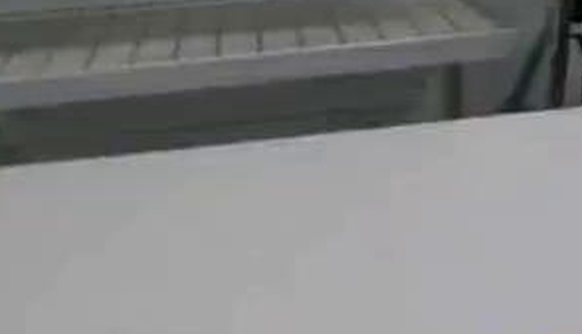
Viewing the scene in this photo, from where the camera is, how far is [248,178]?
0.412 metres

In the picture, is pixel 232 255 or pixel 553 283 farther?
pixel 232 255

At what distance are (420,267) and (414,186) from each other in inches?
3.40

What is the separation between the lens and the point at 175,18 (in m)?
1.107

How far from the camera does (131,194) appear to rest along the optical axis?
0.407 meters

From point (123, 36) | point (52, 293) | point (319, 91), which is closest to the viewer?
point (52, 293)

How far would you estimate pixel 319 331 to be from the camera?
0.272 m

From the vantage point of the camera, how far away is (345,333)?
27.0 cm

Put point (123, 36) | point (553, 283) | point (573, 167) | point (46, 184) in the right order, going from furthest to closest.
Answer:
point (123, 36), point (46, 184), point (573, 167), point (553, 283)

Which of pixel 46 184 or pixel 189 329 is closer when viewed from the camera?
pixel 189 329

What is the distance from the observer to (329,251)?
1.075 ft

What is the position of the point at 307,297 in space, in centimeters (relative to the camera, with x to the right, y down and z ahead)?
(0.8, 5.9, 29.5)

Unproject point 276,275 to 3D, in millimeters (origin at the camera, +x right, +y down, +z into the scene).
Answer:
(-6, 52, 314)

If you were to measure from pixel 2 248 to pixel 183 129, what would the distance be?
0.917 meters

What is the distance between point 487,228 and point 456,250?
28 mm

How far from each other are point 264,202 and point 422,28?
656 millimetres

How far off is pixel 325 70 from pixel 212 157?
1.550 ft

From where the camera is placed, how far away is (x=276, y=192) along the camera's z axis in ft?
1.287

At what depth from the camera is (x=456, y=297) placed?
0.281 meters

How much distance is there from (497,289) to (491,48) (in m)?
0.664

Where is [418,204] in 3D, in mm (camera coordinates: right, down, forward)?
(72, 21, 362)

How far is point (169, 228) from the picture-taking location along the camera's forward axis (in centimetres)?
36.8
